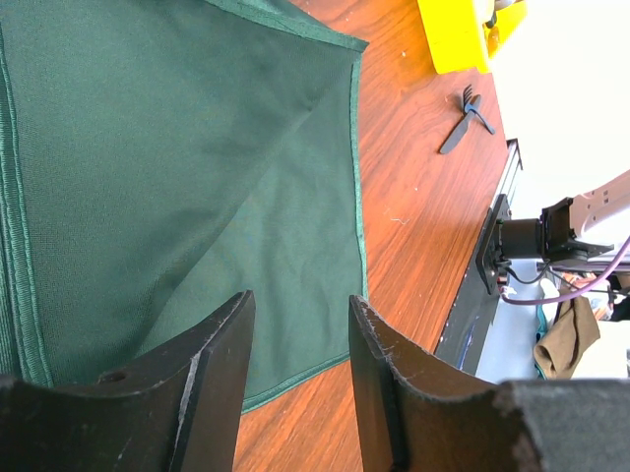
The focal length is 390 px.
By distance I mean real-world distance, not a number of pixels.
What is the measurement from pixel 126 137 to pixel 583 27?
0.783 metres

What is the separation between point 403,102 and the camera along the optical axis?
0.390 m

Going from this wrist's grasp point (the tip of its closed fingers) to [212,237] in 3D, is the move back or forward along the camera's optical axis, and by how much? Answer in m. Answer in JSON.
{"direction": "forward", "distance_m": 0.053}

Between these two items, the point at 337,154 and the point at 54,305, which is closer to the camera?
the point at 54,305

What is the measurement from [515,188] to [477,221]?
0.272 meters

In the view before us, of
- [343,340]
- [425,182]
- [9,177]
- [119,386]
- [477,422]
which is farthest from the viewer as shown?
[425,182]

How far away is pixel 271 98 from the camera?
24.1 centimetres

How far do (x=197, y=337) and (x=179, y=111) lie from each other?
135 mm

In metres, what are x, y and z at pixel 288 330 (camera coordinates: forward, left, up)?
(0.240, 0.020, -0.057)

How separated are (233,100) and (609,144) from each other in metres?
0.795

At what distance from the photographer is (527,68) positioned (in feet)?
2.352

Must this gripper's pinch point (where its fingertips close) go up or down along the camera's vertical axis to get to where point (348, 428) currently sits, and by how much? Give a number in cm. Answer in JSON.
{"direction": "down", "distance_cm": 11.8}

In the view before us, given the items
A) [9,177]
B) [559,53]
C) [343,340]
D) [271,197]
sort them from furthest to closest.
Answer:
[559,53], [343,340], [271,197], [9,177]

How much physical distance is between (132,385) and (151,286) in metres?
0.119

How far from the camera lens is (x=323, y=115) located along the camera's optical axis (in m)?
0.282

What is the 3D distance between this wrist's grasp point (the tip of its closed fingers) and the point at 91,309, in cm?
8.5

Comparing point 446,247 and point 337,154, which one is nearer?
point 337,154

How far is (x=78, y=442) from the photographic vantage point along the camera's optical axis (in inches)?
1.74

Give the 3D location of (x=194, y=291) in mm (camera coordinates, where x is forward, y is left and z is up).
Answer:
(192, 64, -26)

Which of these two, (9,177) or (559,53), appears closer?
(9,177)

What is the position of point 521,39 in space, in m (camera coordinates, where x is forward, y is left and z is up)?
(0.696, -0.367, 0.366)

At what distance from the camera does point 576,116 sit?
0.725 m

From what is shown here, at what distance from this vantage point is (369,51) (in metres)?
0.342

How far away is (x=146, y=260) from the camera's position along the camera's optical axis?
6.82 inches

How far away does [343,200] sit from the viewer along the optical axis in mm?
293

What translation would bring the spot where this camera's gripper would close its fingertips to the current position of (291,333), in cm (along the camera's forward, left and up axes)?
(9.4, 1.1, -3.5)

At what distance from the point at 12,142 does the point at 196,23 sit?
112 mm
